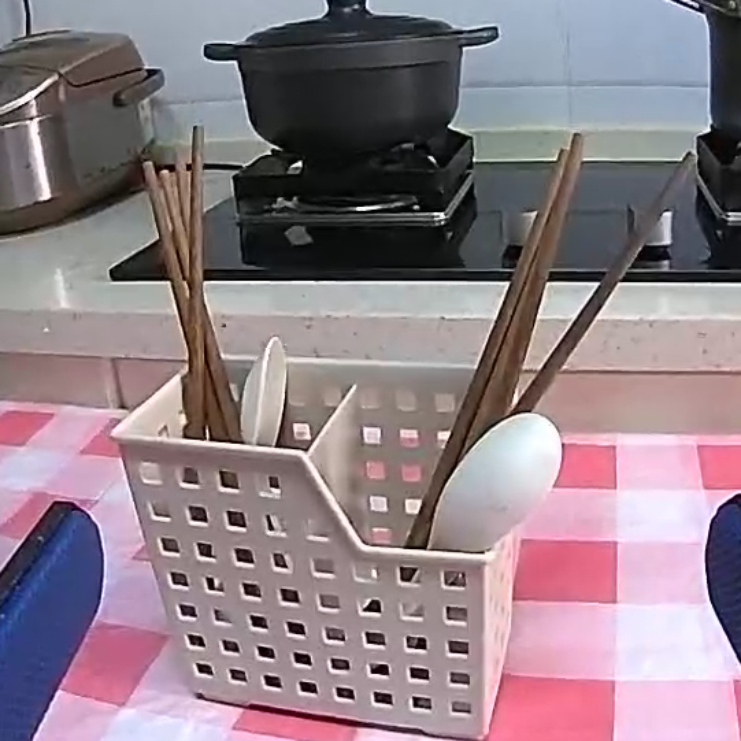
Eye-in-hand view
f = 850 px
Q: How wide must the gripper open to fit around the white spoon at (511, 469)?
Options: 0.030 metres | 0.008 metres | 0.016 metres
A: 0.030 metres
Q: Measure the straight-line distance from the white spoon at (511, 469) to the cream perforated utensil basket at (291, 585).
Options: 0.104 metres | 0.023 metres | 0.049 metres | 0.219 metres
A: 0.104 metres
